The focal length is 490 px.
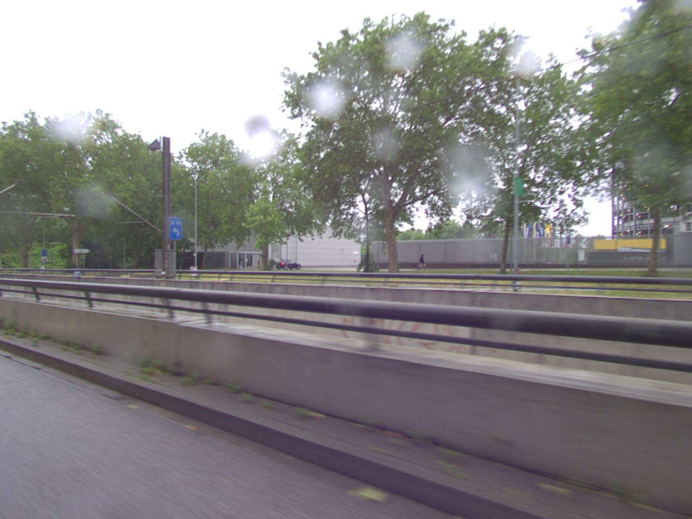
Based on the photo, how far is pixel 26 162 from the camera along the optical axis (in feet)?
182

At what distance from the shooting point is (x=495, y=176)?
122 feet

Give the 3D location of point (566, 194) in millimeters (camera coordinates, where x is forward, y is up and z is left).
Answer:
(39867, 5231, -18206)

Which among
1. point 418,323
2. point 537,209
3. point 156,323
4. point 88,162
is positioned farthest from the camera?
point 88,162

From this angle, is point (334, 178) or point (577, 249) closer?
point (334, 178)

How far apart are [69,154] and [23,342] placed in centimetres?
5529

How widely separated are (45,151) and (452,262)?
4666cm

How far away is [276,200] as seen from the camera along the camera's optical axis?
174 feet

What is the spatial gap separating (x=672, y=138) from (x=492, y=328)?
13448 mm

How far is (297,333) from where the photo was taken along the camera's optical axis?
1560 cm

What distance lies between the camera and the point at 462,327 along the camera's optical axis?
39.1 ft

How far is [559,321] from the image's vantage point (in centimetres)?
1045

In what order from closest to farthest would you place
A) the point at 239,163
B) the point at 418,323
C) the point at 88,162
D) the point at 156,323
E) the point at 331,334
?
1. the point at 418,323
2. the point at 331,334
3. the point at 156,323
4. the point at 239,163
5. the point at 88,162

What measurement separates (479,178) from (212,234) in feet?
119

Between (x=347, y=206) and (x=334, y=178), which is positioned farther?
(x=347, y=206)

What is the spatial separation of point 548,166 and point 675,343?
33447mm

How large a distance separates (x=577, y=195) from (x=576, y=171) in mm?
2022

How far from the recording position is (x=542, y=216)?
1596 inches

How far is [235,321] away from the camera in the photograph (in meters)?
17.9

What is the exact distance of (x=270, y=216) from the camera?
49.2 metres

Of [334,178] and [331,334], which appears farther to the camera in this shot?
[334,178]

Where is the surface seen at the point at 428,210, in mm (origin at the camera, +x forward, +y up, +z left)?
(47254, 4621, -8054)

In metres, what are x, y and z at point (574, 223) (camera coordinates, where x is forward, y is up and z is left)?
(39.99, 2.86, -18.92)
